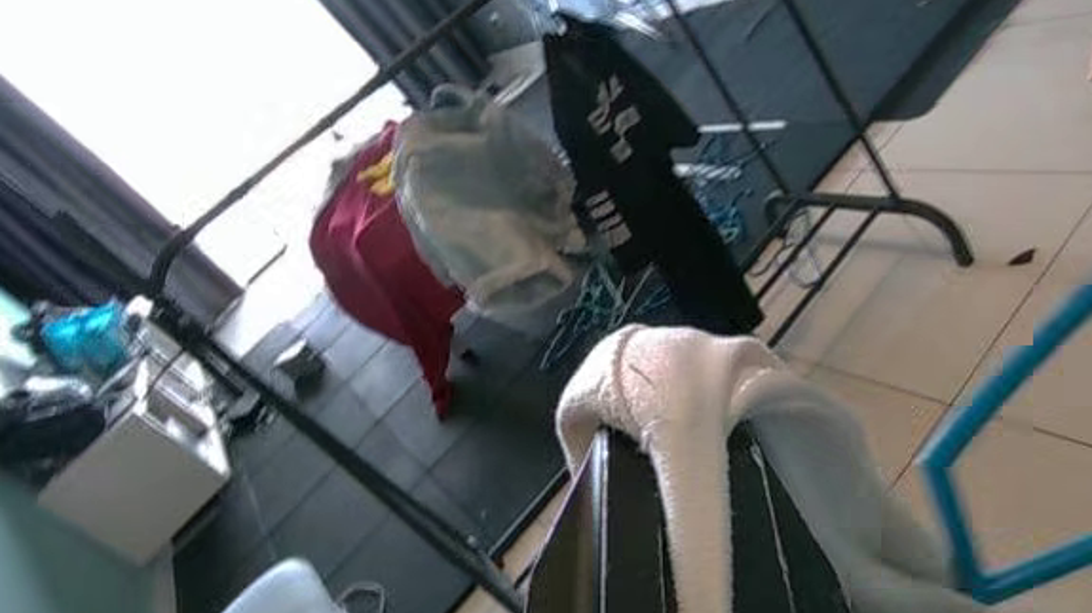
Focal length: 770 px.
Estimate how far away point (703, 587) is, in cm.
7.1
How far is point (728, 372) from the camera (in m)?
0.094
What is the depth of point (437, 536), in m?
1.017
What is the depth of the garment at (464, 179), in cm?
99.1
